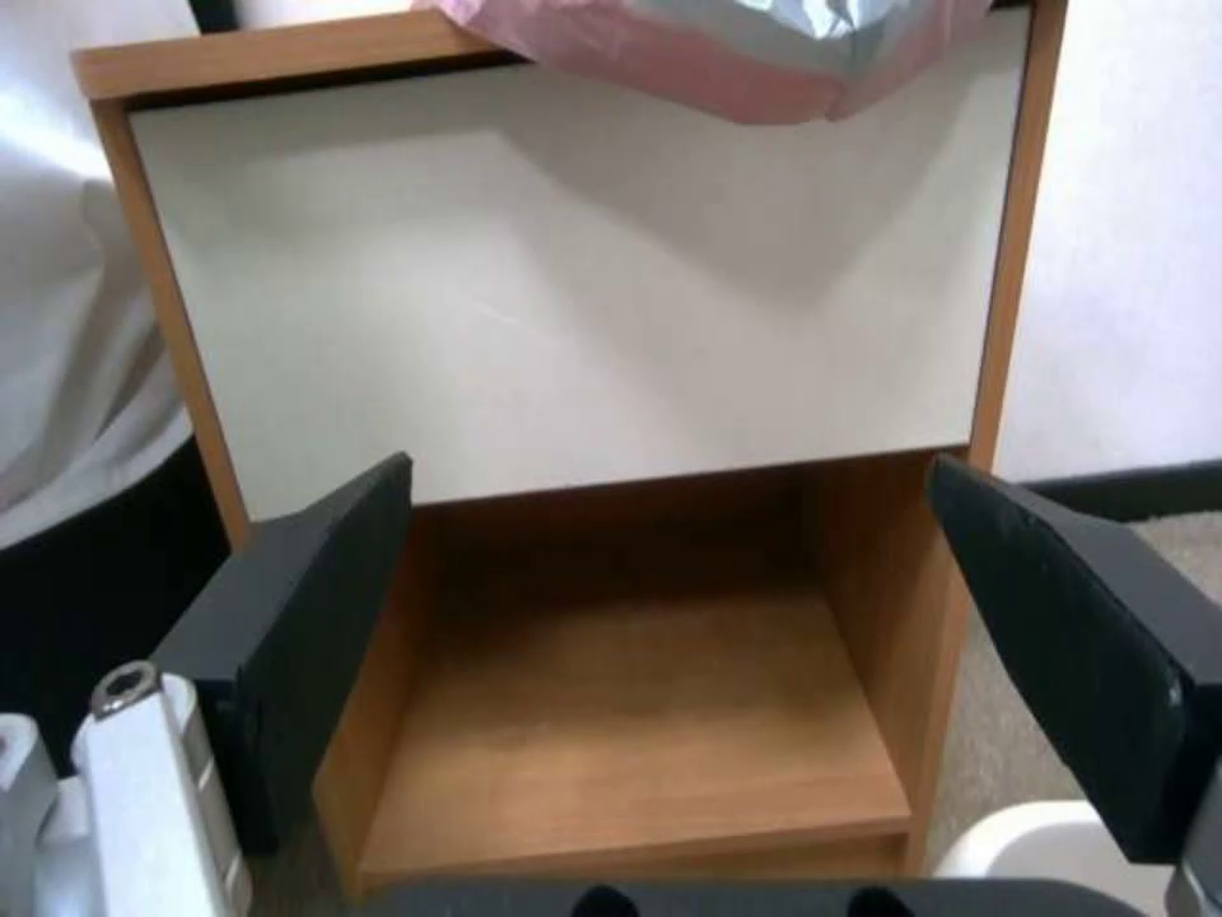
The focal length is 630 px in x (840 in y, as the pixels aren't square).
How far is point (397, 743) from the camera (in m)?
0.48
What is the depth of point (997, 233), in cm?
26.7
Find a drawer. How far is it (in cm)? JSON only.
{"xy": [528, 278], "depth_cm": 26.7}
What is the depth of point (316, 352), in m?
0.28
